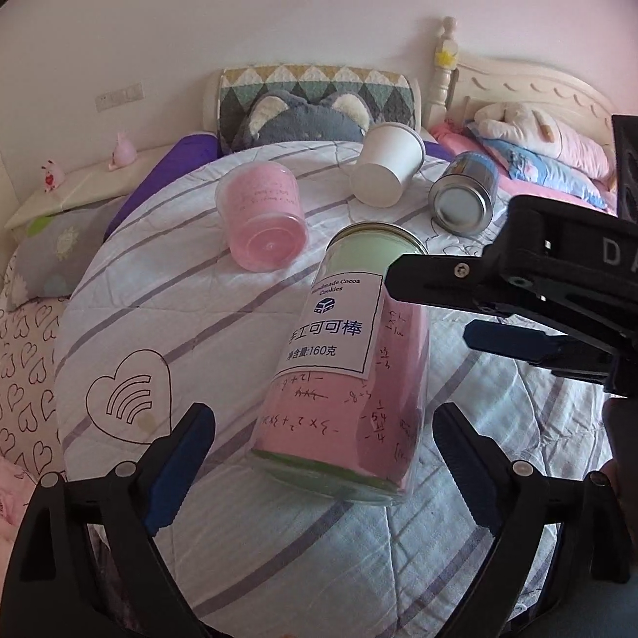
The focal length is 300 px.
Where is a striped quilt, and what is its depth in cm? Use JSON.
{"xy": [264, 559], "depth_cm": 10.6}
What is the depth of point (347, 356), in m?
0.106
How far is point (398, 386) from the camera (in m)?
0.104
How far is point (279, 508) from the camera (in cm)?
12.2
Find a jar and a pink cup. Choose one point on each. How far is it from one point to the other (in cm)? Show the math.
Jar: pixel (340, 421), depth ≈ 9.3 cm
Pink cup: pixel (258, 204), depth ≈ 18.5 cm
Offset in the image plane ≈ 11.9 cm
Depth offset = 18.5 − 9.3 = 9.2 cm
Straight-line distance = √(offset in the image plane² + depth offset²) = √(11.9² + 9.2²) = 15.0 cm
